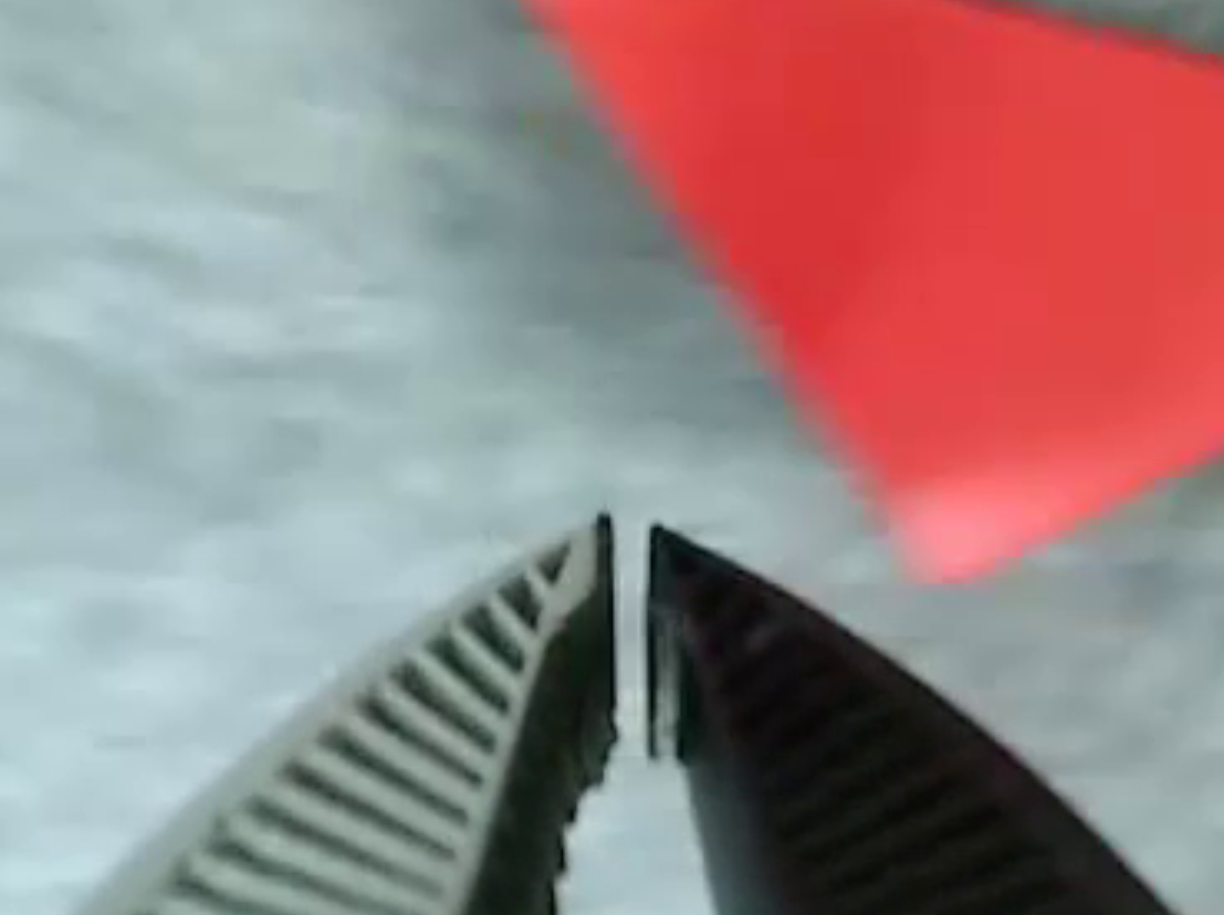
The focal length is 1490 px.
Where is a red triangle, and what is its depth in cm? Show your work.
Position in the image: (1053, 260)
Opposite edges: (950, 578), (1086, 31)
Apparent size = √((1086 - 950)² + (578 - 31)²) = 564 px
Real size ≈ 5.2 cm
Depth = focal length · real size / apparent size = 1490 · 5.2 / 564 = 13.7 cm
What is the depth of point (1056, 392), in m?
0.134
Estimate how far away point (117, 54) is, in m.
0.130
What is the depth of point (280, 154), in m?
0.132
